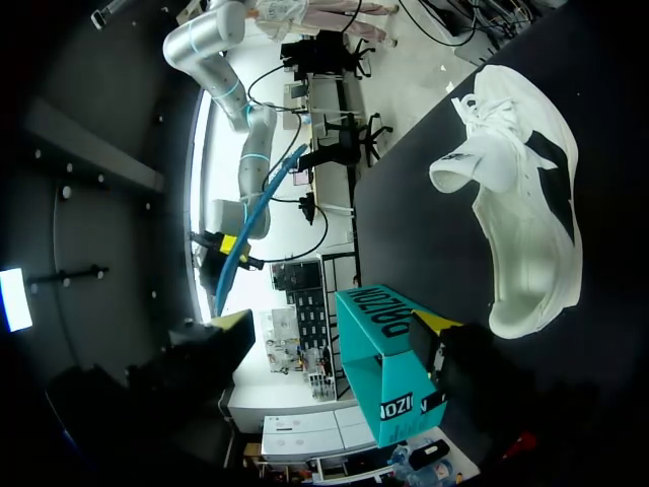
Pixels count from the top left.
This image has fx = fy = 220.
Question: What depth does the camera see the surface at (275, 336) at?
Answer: 305.5cm

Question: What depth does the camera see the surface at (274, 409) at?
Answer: 245.6cm

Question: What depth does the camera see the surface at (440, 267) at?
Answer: 37.2cm

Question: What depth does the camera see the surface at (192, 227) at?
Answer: 256.2cm

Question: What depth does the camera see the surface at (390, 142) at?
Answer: 199.0cm

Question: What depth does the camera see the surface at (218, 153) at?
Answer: 286.9cm

